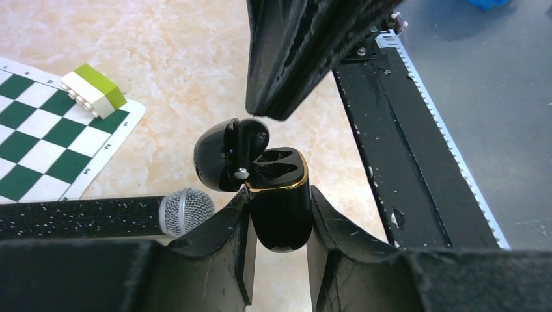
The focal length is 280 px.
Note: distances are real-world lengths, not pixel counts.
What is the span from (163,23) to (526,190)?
1.909 ft

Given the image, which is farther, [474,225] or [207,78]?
[207,78]

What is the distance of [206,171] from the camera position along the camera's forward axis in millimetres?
89

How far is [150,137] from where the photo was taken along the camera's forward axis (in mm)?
355

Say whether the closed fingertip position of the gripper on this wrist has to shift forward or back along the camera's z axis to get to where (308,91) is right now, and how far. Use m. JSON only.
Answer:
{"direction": "back", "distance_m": 0.056}

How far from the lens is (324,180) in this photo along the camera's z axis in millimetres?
341

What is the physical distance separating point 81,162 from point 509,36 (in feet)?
2.33

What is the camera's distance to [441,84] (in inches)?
16.97

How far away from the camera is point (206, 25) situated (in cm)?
47.1

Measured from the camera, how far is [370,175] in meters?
0.35

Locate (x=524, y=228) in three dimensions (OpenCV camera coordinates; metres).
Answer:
(0.282, 0.084, 0.322)

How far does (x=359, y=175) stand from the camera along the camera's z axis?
1.142 ft

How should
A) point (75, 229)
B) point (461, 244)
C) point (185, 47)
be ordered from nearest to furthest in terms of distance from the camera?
1. point (75, 229)
2. point (461, 244)
3. point (185, 47)

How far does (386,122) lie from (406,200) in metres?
0.11

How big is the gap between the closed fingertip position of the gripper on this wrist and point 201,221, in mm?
146

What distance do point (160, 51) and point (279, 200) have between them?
42.7 cm

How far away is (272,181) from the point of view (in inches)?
3.68

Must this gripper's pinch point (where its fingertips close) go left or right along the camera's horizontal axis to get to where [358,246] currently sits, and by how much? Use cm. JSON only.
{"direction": "right", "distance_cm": 2.1}

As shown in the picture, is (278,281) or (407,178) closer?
(278,281)

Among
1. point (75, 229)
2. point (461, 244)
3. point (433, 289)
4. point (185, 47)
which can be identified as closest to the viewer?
point (433, 289)

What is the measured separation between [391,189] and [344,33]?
0.972 ft

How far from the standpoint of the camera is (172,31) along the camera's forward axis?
0.46 meters

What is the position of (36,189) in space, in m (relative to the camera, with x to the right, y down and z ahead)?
(-0.273, 0.037, 0.310)

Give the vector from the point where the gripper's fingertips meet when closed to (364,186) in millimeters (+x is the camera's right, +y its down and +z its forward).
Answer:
(101, 18, 191)

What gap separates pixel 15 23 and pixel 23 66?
10.8 cm

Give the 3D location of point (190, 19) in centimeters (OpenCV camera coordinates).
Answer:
(-15.4, -23.4, 47.8)

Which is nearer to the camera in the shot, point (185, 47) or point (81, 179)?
point (81, 179)
